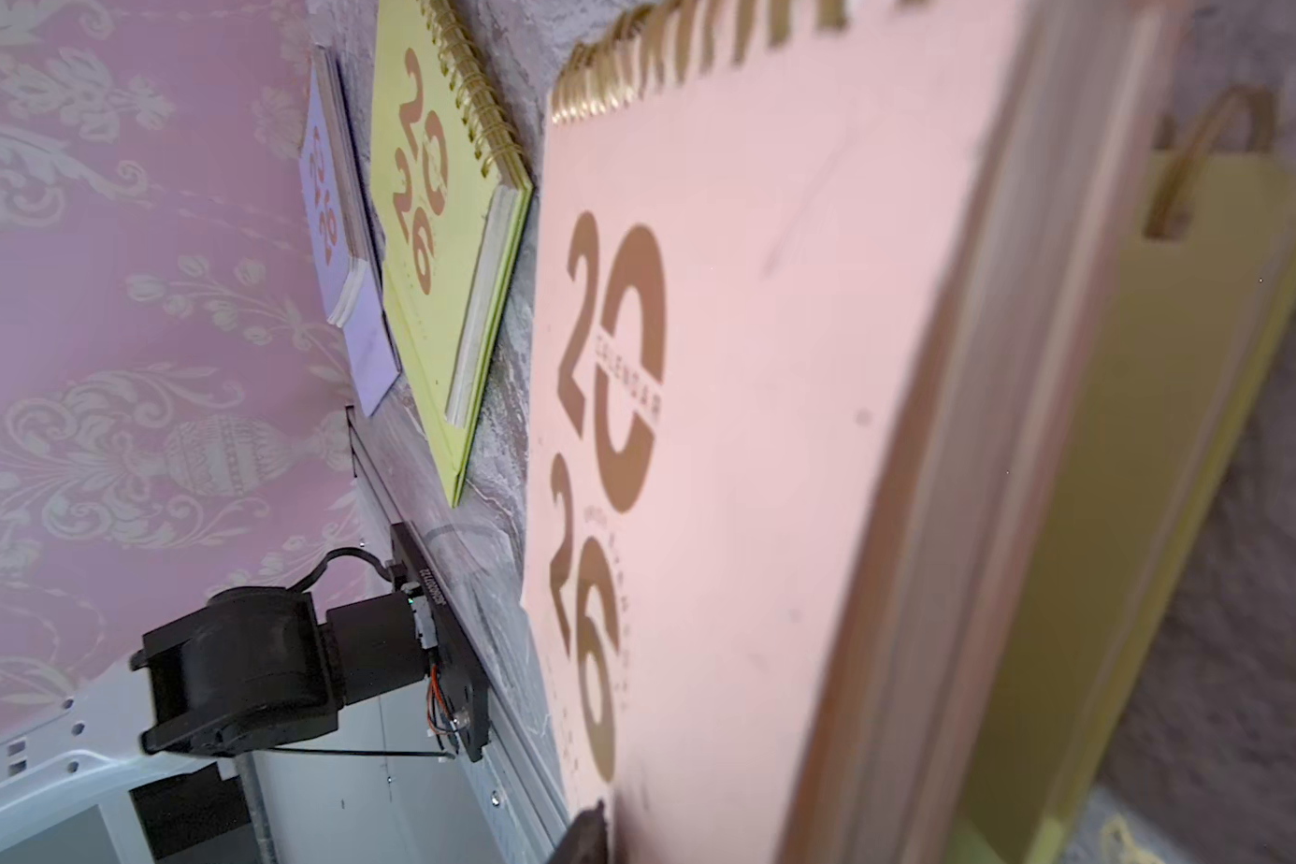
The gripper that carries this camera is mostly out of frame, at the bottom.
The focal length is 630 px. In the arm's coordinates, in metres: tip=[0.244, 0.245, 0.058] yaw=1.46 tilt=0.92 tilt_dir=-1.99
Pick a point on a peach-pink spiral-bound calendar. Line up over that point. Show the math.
Peach-pink spiral-bound calendar: pixel (850, 139)
Where the gripper would land: (720, 845)
Offset right in the image ≈ 0.028 m
Offset up in the image ≈ 0.084 m
Image right, in the arm's axes = (cos(yaw), sin(yaw)) = (cos(1.46), sin(1.46)) = (0.111, 0.994)
Image up, in the arm's axes = (-sin(yaw), cos(yaw)) = (-0.994, 0.111)
Move = offset right × image right + offset up × image up = 0.028 × (0.111, 0.994) + 0.084 × (-0.994, 0.111) = (-0.080, 0.037) m
Goal = tip + move = (0.244, 0.245) + (-0.080, 0.037) = (0.164, 0.282) m
Length of the move = √((-0.080)² + 0.037²) = 0.088 m
Lined up to begin with (within 0.02 m)? 0.088 ≥ 0.02, so no
